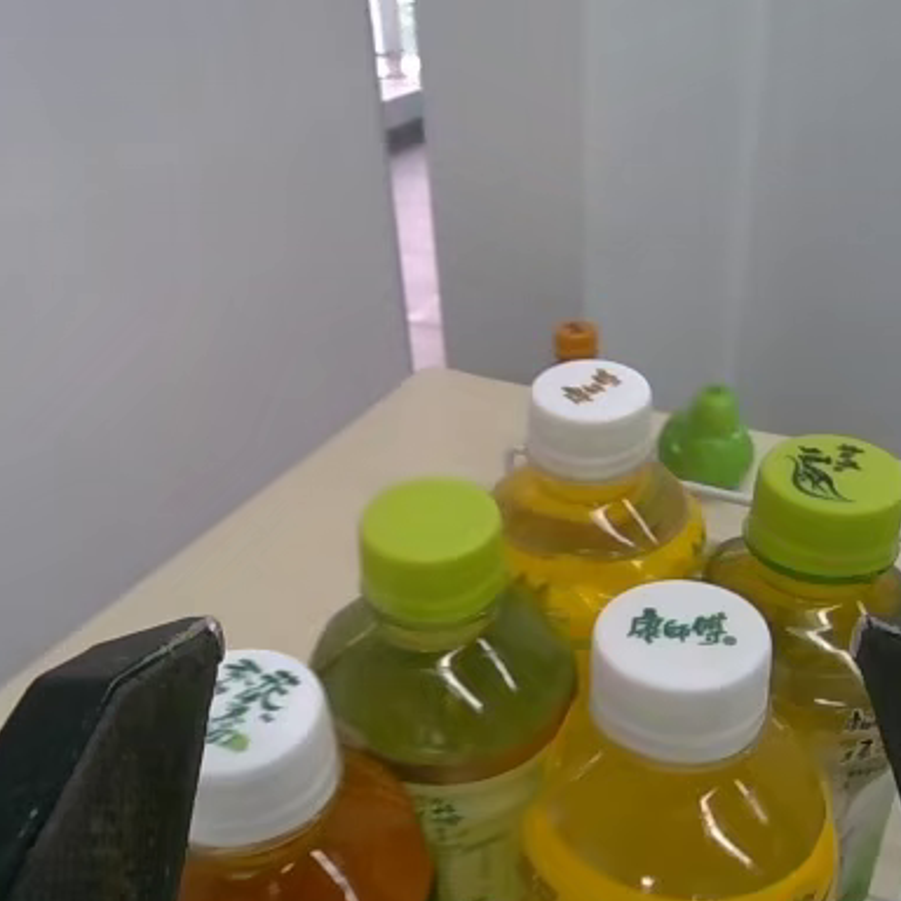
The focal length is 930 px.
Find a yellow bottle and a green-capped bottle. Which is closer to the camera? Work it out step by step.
Yellow bottle: pixel (683, 848), depth ~ 15.6 cm
Green-capped bottle: pixel (815, 554), depth ~ 18.5 cm
Compare the depths: 15.6 < 18.5
Closer: yellow bottle
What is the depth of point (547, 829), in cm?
17.2
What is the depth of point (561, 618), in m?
0.234
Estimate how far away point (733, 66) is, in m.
0.852
